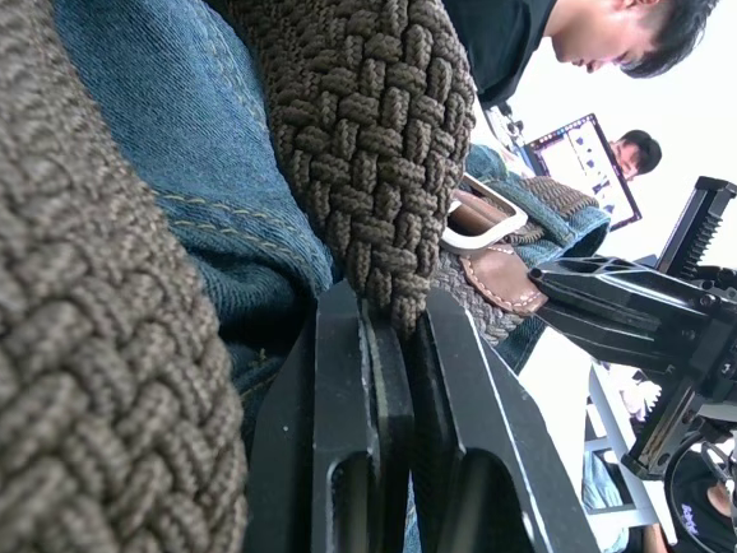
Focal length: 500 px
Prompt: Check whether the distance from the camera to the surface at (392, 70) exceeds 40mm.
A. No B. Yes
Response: B

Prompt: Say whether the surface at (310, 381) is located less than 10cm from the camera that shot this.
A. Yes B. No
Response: A

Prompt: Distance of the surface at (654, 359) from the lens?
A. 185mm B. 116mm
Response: A

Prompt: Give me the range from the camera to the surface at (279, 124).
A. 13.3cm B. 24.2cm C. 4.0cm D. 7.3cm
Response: D

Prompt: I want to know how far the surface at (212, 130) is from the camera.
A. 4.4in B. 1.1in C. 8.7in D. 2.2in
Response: A

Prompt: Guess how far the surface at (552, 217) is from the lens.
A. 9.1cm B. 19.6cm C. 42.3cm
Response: B

